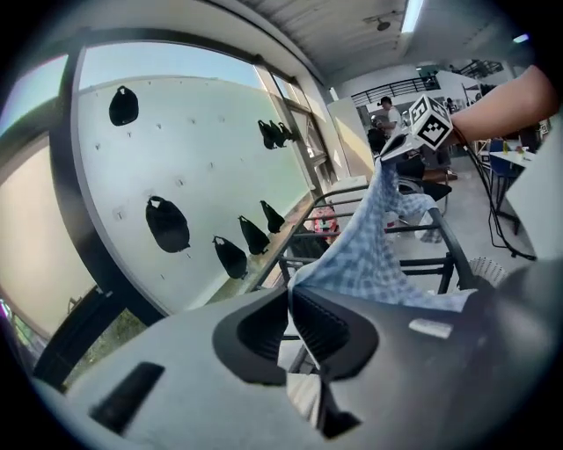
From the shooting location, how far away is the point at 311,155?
68.27 inches

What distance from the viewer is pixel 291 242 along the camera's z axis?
1.462ft

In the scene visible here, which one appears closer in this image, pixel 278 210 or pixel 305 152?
pixel 278 210

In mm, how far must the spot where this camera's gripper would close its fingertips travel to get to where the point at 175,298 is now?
644

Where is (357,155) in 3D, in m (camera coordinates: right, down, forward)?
(1.134, -1.058, 1.815)

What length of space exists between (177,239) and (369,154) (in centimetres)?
242.3

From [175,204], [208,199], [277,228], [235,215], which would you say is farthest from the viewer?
[277,228]

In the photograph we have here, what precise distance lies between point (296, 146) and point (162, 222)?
1375 millimetres

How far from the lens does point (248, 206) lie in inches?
31.92

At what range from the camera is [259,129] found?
94.2 cm

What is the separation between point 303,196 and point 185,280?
1.230m

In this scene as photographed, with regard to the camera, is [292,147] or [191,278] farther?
[292,147]

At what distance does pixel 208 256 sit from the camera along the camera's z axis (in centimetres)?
58.2

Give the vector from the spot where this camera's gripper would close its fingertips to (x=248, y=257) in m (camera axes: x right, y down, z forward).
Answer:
(-0.231, 0.159, 0.660)

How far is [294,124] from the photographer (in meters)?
1.232

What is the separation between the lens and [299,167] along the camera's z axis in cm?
139.8

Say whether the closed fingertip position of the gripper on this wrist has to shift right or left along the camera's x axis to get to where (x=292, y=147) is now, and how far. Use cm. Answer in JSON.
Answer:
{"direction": "right", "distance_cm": 6.7}

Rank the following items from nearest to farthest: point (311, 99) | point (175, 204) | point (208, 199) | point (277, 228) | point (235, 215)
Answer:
point (175, 204) → point (208, 199) → point (235, 215) → point (277, 228) → point (311, 99)

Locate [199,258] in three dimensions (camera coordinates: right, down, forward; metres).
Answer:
(-0.404, 0.173, 0.547)

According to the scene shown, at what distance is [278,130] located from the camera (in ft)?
3.613

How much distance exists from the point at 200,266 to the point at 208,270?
4.9 cm

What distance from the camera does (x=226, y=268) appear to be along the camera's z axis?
0.630 metres

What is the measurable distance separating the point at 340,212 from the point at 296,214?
41.6 centimetres

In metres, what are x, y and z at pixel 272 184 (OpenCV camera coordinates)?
(-0.104, -0.297, 1.011)

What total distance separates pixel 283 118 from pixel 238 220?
1.223 m

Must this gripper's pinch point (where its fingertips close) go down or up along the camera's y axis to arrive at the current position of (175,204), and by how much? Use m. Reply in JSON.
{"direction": "up", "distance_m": 0.132}

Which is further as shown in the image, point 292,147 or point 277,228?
point 292,147
